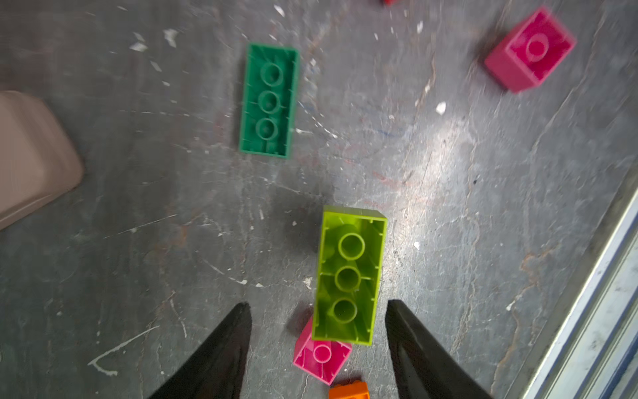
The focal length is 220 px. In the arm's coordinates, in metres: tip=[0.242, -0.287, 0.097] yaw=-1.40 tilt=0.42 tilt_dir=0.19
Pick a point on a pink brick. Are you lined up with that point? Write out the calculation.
Pink brick: pixel (323, 353)
Where the gripper would land: (318, 292)
Offset right in the image ≈ 0.002 m
Offset up in the image ≈ -0.062 m
Image right, in the arm's axes = (cos(yaw), sin(yaw)) = (cos(-1.40), sin(-1.40)) = (0.170, -0.985)
Image up, in the arm's axes = (-sin(yaw), cos(yaw)) = (0.985, 0.170)
Move = offset right × image right + offset up × image up = 0.002 × (0.170, -0.985) + (-0.062) × (0.985, 0.170) = (-0.061, -0.013) m
Target = tip + move = (0.242, -0.287) + (-0.061, -0.013) = (0.181, -0.300) m
Distance to move = √((-0.061)² + (-0.013)²) = 0.062 m
Lined up (within 0.02 m)? 0.062 ≥ 0.02, so no
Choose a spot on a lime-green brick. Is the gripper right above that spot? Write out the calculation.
Lime-green brick: pixel (348, 277)
Where the gripper would land: (318, 292)
Offset right in the image ≈ 0.015 m
Offset up in the image ≈ 0.007 m
Image right, in the arm's axes = (cos(yaw), sin(yaw)) = (cos(-1.40), sin(-1.40)) = (0.170, -0.985)
Image up, in the arm's axes = (-sin(yaw), cos(yaw)) = (0.985, 0.170)
Move = offset right × image right + offset up × image up = 0.015 × (0.170, -0.985) + 0.007 × (0.985, 0.170) = (0.009, -0.014) m
Target = tip + move = (0.242, -0.287) + (0.009, -0.014) = (0.251, -0.301) m
Distance to move = √(0.009² + (-0.014)²) = 0.017 m
Lined up (within 0.02 m)? 0.017 < 0.02, so yes
